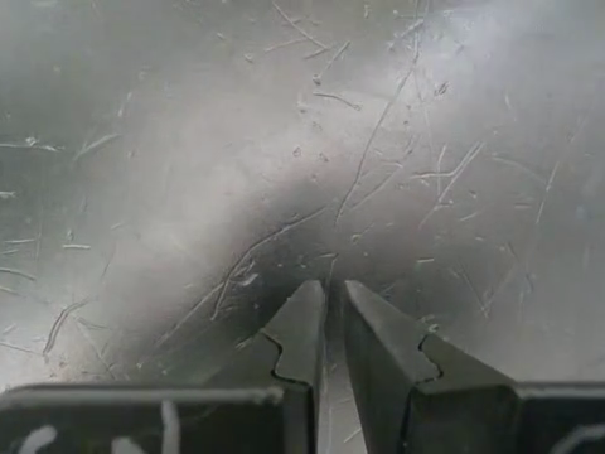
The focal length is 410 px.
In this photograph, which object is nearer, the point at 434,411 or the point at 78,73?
the point at 434,411

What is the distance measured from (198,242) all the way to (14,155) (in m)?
0.062

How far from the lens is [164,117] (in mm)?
125

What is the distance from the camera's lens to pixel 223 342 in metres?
0.126

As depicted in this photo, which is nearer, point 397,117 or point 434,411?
point 434,411

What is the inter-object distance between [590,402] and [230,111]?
4.51 inches

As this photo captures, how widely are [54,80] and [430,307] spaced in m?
0.136

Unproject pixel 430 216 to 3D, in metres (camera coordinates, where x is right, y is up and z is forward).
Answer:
(0.041, 0.003, 0.131)

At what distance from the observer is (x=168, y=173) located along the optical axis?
125 millimetres

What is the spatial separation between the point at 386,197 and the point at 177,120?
6.9 cm

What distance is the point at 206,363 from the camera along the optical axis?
0.412 feet

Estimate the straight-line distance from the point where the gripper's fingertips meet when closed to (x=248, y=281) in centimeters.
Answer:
3.1

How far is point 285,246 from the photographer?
128 mm

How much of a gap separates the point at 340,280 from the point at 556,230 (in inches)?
2.87

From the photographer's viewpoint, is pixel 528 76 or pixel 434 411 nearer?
pixel 434 411

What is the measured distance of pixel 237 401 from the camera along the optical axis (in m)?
0.035

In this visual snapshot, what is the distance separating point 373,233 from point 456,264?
29 millimetres

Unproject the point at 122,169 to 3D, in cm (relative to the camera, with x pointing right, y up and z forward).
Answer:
(-5.5, 1.8, 12.4)

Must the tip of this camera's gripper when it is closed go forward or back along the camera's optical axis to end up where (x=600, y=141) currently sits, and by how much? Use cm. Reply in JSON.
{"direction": "forward", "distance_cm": 2.5}

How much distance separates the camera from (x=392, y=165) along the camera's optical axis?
13.0cm

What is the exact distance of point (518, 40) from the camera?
133 mm

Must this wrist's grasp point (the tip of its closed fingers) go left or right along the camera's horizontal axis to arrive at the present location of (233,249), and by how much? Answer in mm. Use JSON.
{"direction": "left", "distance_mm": 30}

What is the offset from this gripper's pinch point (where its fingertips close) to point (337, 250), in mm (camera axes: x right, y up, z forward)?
(3, 13, 19)

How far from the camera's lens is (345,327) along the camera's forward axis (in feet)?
0.324

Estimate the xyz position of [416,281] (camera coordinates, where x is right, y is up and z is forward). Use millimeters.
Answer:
(36, -18, 130)
